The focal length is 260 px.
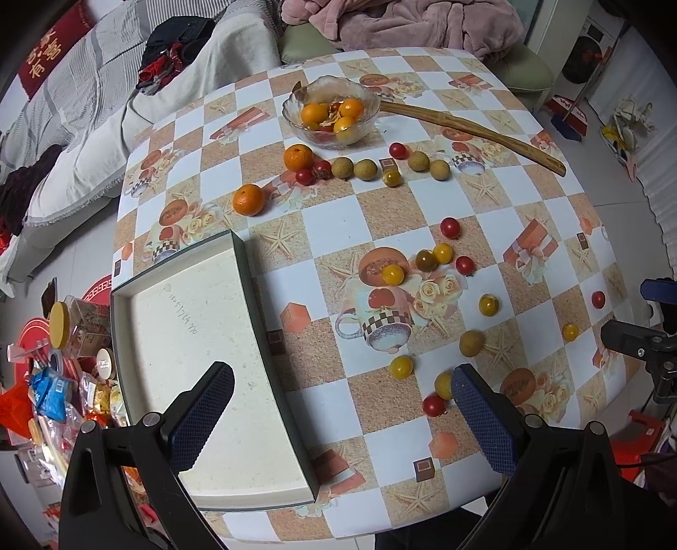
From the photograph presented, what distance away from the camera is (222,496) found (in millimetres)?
210

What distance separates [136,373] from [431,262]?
385 millimetres

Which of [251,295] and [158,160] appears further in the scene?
[158,160]

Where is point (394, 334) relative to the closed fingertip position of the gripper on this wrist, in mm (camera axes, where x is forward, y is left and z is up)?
(122, -53, -10)

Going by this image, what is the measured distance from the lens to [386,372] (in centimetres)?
24.4

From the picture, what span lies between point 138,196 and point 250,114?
0.779 feet

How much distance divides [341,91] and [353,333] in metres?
0.336

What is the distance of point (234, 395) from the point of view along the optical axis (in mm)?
243

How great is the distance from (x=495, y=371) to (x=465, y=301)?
84 mm

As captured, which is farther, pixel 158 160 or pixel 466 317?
pixel 158 160

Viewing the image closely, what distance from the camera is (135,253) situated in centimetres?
30.0

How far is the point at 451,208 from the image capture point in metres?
0.279

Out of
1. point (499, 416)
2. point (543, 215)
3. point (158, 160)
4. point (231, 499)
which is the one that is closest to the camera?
point (499, 416)

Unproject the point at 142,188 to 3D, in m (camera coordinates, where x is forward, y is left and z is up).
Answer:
(0.331, 0.342, 0.173)

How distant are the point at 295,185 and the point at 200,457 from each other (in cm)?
35.2

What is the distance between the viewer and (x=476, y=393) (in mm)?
82

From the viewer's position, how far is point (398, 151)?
28.6 cm

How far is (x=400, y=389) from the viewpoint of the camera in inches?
9.42

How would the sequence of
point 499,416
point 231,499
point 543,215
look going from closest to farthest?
1. point 499,416
2. point 231,499
3. point 543,215

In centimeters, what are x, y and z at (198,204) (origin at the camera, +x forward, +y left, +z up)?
(30.8, 19.6, 11.5)

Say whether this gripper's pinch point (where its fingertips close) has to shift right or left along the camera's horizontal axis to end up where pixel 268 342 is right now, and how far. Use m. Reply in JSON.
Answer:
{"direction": "left", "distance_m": 0.074}

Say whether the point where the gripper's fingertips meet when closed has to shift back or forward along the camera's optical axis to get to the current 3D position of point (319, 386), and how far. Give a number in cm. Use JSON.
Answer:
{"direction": "forward", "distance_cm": 11.5}

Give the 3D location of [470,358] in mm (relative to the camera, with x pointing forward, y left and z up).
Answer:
(240, -134, -72)

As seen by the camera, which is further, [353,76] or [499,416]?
[353,76]

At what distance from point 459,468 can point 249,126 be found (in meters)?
0.538

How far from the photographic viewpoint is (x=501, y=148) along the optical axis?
29.8cm

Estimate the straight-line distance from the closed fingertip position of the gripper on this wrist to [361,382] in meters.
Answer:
0.128
